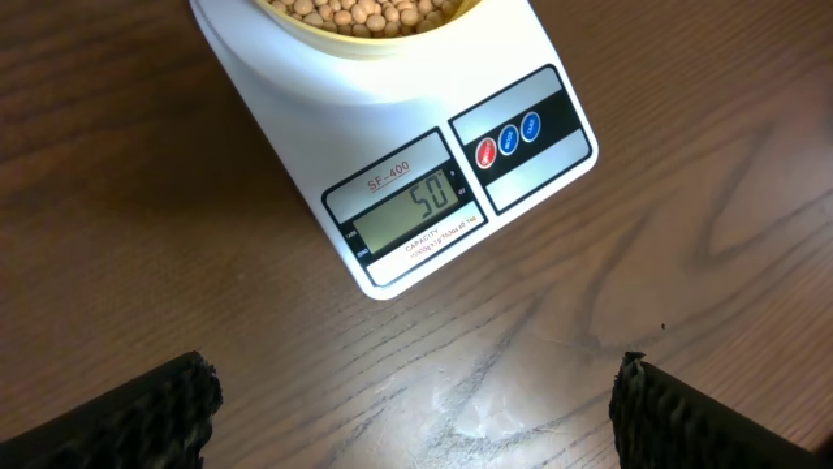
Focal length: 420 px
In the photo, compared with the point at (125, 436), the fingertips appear higher.
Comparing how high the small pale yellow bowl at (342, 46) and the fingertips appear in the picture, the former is higher.
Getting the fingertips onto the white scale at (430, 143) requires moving 0.5 cm right, 2.1 cm up and 13.7 cm forward.
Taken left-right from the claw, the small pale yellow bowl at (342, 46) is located 2.8 cm left.
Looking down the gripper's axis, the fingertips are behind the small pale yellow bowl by 10.3 cm.
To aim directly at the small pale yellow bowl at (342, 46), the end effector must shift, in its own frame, up.
